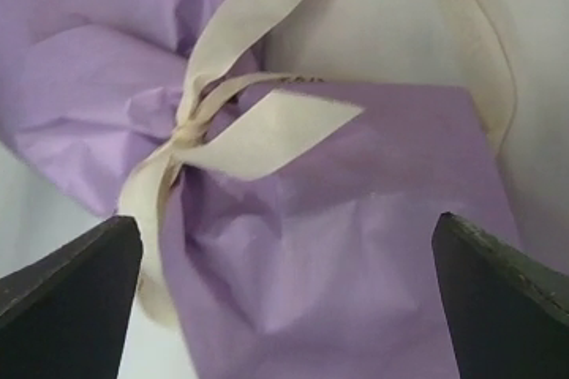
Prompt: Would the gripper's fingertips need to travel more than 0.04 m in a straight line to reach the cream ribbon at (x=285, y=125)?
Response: Yes

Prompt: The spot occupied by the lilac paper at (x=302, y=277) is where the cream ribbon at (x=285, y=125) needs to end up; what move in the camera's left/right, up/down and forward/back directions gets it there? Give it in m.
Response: right by 0.006, down by 0.055 and back by 0.002

